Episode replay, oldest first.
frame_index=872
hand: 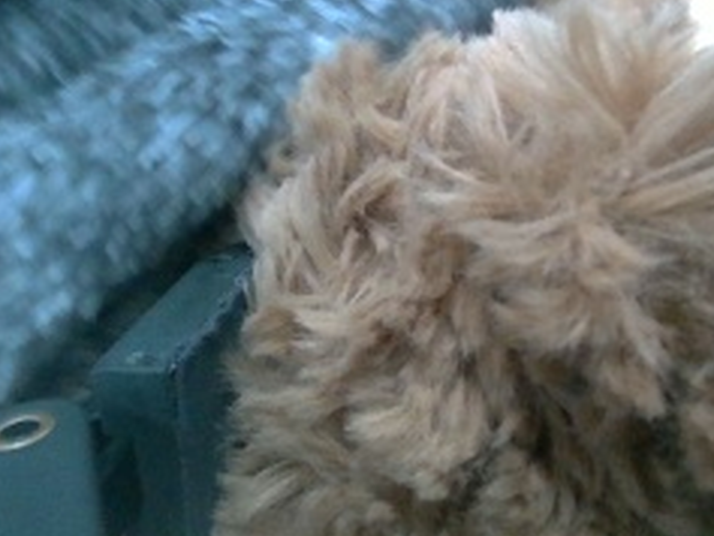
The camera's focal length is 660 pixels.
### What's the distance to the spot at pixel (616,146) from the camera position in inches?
Around 3 inches.

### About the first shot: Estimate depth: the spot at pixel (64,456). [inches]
Around 3 inches.

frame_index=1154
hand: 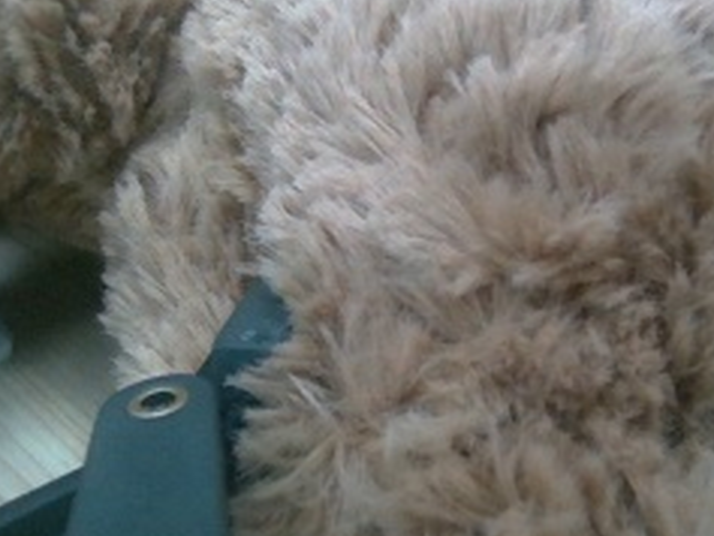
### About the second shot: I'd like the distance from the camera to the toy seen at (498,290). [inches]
Around 3 inches.

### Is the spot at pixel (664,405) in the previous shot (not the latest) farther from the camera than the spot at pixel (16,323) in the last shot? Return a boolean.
False

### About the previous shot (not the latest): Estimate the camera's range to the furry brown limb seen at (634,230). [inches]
Around 3 inches.

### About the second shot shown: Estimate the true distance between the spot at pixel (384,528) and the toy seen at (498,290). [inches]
Around 1 inch.

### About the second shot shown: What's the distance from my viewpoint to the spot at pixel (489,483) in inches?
Around 3 inches.

